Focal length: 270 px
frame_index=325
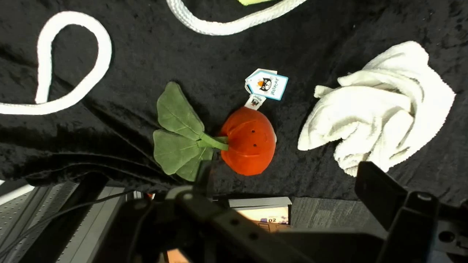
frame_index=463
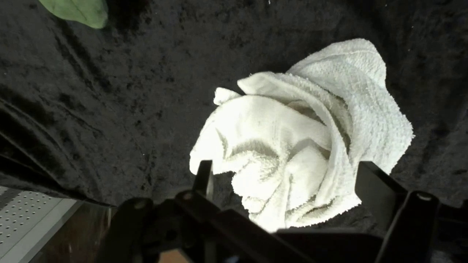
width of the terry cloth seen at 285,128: 0.146 meters
